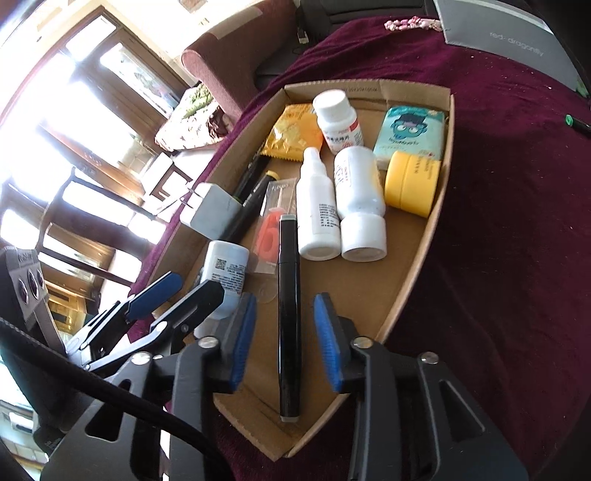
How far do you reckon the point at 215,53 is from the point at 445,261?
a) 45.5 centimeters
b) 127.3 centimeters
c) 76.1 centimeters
b) 127.3 centimeters
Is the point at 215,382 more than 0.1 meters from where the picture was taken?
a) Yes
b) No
b) No
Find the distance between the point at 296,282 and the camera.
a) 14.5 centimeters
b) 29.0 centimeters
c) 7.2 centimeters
a) 14.5 centimeters
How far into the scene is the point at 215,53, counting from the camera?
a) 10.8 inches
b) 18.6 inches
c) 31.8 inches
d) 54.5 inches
c) 31.8 inches
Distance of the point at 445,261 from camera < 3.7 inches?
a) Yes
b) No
b) No
